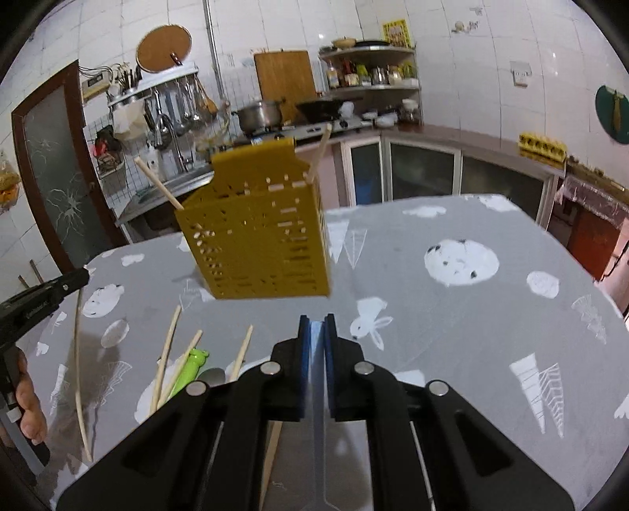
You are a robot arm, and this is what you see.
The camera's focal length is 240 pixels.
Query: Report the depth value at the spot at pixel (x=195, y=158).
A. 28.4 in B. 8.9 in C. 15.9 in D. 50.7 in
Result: D. 50.7 in
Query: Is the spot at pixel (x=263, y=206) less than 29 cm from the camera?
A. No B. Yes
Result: B. Yes
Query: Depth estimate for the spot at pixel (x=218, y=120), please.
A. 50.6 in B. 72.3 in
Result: A. 50.6 in
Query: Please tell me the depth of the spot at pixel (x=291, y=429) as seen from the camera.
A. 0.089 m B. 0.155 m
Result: B. 0.155 m
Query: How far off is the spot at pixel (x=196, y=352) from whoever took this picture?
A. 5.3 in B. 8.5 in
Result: B. 8.5 in
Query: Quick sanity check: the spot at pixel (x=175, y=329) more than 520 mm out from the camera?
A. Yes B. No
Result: B. No
